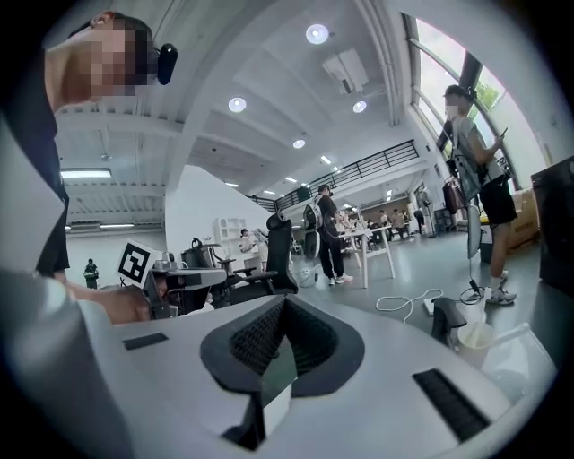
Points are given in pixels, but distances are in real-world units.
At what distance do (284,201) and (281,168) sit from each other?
200.0 cm

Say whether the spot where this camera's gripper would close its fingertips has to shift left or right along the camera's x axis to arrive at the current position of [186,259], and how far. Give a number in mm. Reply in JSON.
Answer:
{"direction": "left", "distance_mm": 1782}

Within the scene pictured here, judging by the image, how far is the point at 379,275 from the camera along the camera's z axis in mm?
1846

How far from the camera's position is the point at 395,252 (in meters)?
2.92

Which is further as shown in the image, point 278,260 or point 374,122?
point 374,122

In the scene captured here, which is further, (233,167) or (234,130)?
(233,167)

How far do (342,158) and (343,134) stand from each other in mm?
1106

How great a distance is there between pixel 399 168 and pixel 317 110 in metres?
4.00

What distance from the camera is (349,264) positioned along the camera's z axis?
9.927ft

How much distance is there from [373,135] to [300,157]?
150.05 inches

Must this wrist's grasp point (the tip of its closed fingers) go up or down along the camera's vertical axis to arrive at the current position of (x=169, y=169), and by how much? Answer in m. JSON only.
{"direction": "up", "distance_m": 1.195}

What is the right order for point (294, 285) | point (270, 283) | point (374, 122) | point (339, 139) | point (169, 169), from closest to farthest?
1. point (270, 283)
2. point (294, 285)
3. point (169, 169)
4. point (374, 122)
5. point (339, 139)

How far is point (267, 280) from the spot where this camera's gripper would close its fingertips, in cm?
84.5

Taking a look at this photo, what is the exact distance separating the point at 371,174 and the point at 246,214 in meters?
5.15

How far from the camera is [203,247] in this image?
7.090ft

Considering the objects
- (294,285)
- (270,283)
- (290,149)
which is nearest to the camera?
(270,283)

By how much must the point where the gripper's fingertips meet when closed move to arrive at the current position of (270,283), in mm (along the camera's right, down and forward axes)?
(-104, 336, 792)

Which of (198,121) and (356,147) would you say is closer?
(198,121)

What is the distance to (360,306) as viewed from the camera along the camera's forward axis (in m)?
1.23

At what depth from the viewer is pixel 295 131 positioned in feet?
17.81

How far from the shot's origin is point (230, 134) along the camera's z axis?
193.04 inches

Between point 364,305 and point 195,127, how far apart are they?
9.258ft

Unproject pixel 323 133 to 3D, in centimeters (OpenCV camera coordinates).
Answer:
(183.5, -470.9, 577.7)

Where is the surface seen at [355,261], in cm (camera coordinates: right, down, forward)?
(177.4, 85.5, 318.9)

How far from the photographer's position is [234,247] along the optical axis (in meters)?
3.86

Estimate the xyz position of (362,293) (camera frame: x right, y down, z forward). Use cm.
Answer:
(96.4, 82.9, 147.4)

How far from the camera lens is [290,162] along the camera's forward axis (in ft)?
24.14
